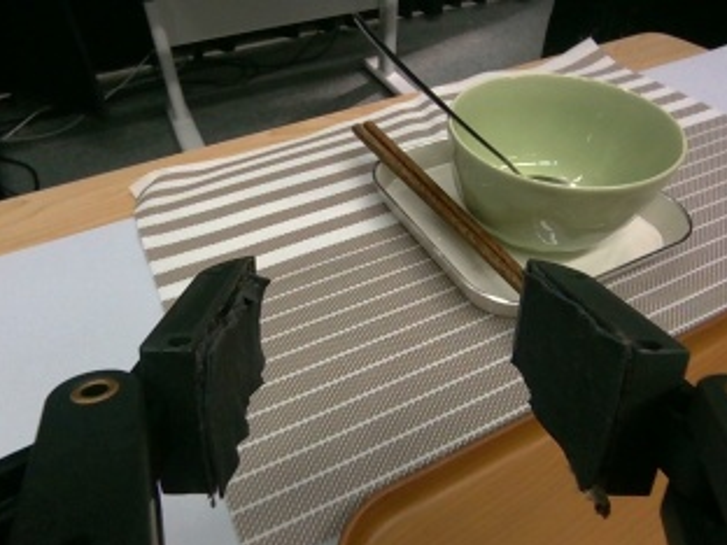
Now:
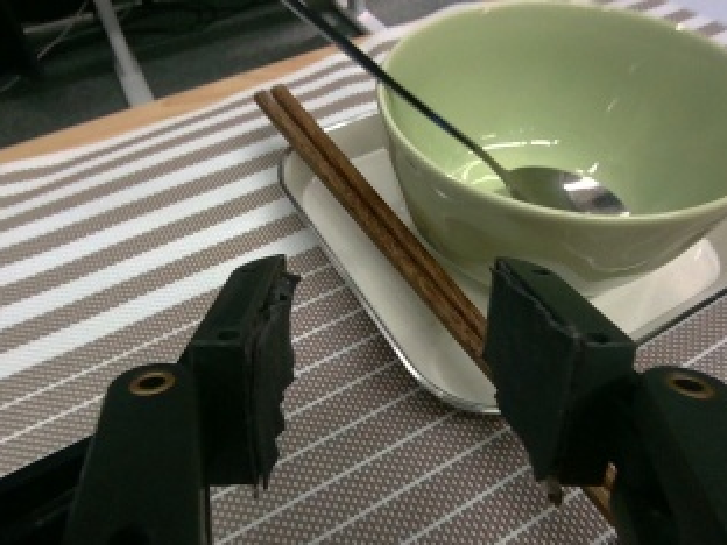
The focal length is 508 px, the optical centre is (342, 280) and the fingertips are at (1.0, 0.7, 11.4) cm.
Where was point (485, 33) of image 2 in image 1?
[513, 92]
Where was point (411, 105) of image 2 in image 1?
[468, 133]
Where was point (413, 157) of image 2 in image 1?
[473, 158]
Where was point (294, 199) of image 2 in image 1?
[385, 191]
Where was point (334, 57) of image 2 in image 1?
[395, 106]
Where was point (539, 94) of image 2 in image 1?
[544, 131]
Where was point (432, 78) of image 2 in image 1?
[480, 118]
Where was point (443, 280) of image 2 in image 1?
[485, 236]
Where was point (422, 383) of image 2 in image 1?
[471, 295]
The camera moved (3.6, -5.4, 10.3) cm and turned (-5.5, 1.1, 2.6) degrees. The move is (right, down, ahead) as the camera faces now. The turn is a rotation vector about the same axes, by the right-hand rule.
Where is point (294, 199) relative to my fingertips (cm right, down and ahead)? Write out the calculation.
In image 1: (385, 191)
Lens distortion: small
With the camera's turn undone = (385, 191) rotated by (5.5, -1.1, -2.6) degrees = (371, 138)
Parallax in x = 371 - 294 = 77 px
Pixels from centre = 371 - 342 = 29 px
Depth = (focal length * move right - pixels from centre * move ahead) / parallax = (508 * 3.6 - 29 * 10.3) / 77 = (1828.8 - 298.7) / 77 = 1530.1 / 77 = 19.9 cm
Right of the camera = (x - centre x) * depth / focal length = (294 - 342) * 19.9 / 508 = -1.9 cm
Down from the camera = (y - centre y) * depth / focal length = (199 - 280) * 19.9 / 508 = -3.2 cm
From the fingertips = (right, down, depth) - fingertips = (-1.9, -3.2, 19.9) - (1.0, 0.7, 11.4) = (-2.9, -3.9, 8.5) cm
Would closing now pinch that exact spot? no
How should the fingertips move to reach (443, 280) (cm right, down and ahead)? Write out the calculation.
In image 1: (485, 236)
Lens distortion: small
With the camera's turn undone = (485, 236) rotated by (5.5, -1.1, -2.6) degrees = (473, 180)
Parallax in y = 180 - 280 = -100 px
Pixels from centre = 180 - 280 = -100 px
Depth = (focal length * move down - pixels from centre * move ahead) / parallax = (508 * (-5.4) - (-100) * 10.3) / (-100) = (-2743.2 - (-1030)) / (-100) = -1713.2 / (-100) = 17.1 cm
Right of the camera = (x - centre x) * depth / focal length = (443 - 342) * 17.1 / 508 = 3.4 cm
Down from the camera = (y - centre y) * depth / focal length = (280 - 280) * 17.1 / 508 = 0.0 cm
From the fingertips = (right, down, depth) - fingertips = (3.4, 0.0, 17.1) - (1.0, 0.7, 11.4) = (2.4, -0.7, 5.7) cm
Would closing now pinch that exact spot? no
